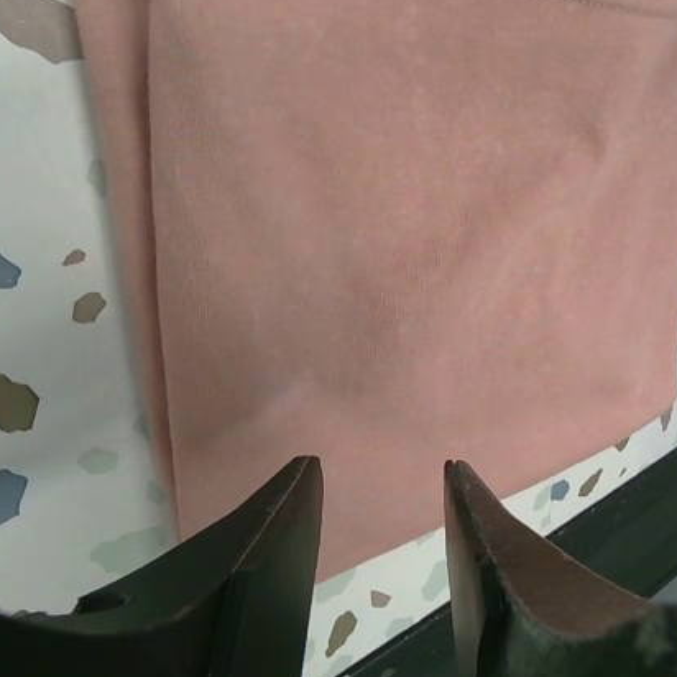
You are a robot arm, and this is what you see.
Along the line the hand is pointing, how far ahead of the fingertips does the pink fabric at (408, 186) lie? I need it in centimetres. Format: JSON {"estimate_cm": 7.7}
